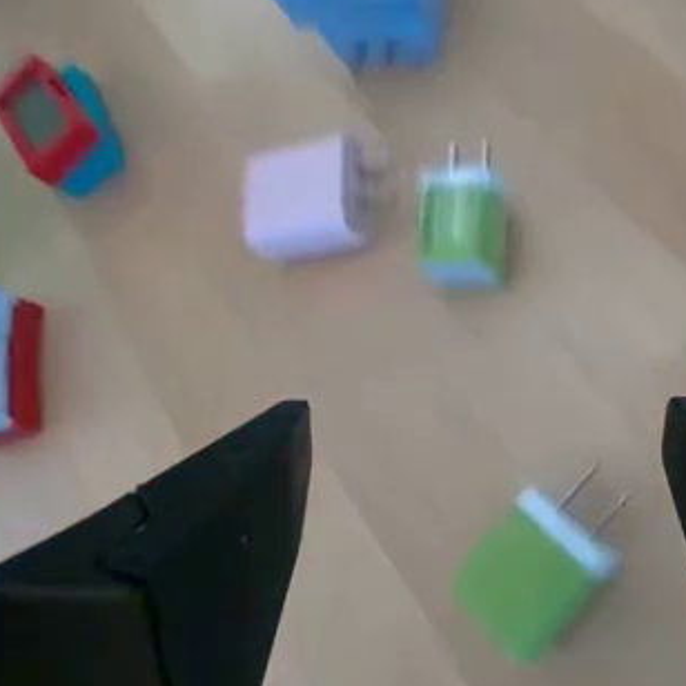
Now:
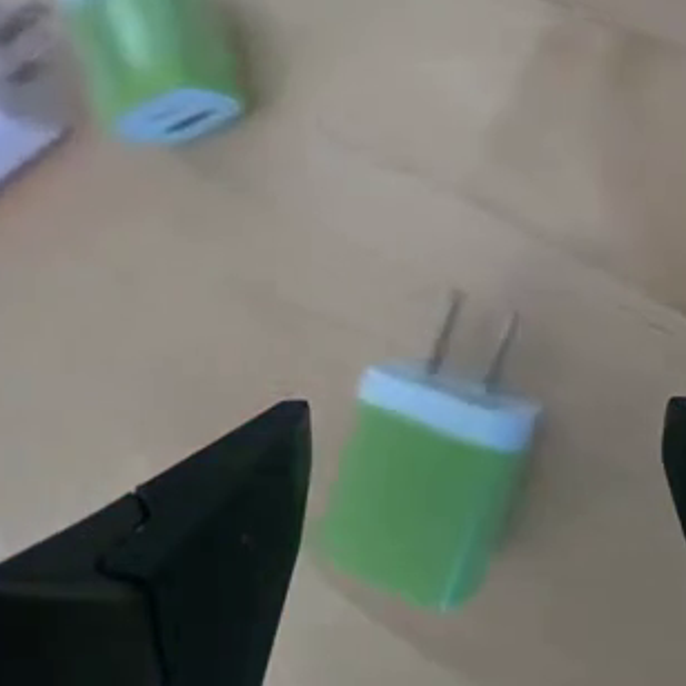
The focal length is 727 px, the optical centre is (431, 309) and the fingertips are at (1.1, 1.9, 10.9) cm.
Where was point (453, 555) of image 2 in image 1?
[534, 625]
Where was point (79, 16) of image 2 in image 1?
[424, 195]
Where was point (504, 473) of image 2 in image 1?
[592, 589]
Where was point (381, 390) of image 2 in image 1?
[531, 504]
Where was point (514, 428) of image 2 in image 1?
[603, 565]
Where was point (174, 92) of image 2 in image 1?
[469, 265]
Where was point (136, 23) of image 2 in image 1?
[461, 218]
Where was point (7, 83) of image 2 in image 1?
[357, 207]
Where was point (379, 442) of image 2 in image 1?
[521, 536]
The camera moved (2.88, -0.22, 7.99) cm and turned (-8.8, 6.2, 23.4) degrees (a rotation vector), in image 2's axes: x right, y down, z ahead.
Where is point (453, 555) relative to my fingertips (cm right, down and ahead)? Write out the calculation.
In image 1: (534, 625)
Lens distortion: small
Without the rotation = (534, 625) rotated by (8.8, -6.2, -23.4) degrees = (541, 452)
Parallax in y = 452 - 555 = -103 px
Pixels from centre = 452 - 309 = 143 px
Depth = (focal length × move down - pixels from centre × move ahead) / parallax = (727 × (-0.22) - 143 × 7.99) / (-103) = (-159.94 - 1142.57) / (-103) = -1302.51 / (-103) = 12.6 cm
Right of the camera = (x - centre x) × depth / focal length = (453 - 431) × 12.6 / 727 = 0.4 cm
Down from the camera = (y - centre y) × depth / focal length = (555 - 309) × 12.6 / 727 = 4.3 cm
From the fingertips = (right, down, depth) - fingertips = (0.4, 4.3, 12.6) - (1.1, 1.9, 10.9) = (-0.7, 2.4, 1.7) cm
Between the fingers? no
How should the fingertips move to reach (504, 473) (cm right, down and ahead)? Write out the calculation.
In image 1: (592, 589)
Lens distortion: small
Without the rotation = (592, 589) rotated by (8.8, -6.2, -23.4) degrees = (578, 400)
Parallax in x = 578 - 504 = 74 px
Pixels from centre = 578 - 431 = 147 px
Depth = (focal length × move right - pixels from centre × move ahead) / parallax = (727 × 2.88 - 147 × 7.99) / 74 = (2093.76 - 1174.53) / 74 = 919.23 / 74 = 12.4 cm
Right of the camera = (x - centre x) × depth / focal length = (504 - 431) × 12.4 / 727 = 1.2 cm
Down from the camera = (y - centre y) × depth / focal length = (473 - 309) × 12.4 / 727 = 2.8 cm
From the fingertips = (right, down, depth) - fingertips = (1.2, 2.8, 12.4) - (1.1, 1.9, 10.9) = (0.1, 0.9, 1.5) cm
Between the fingers? maybe
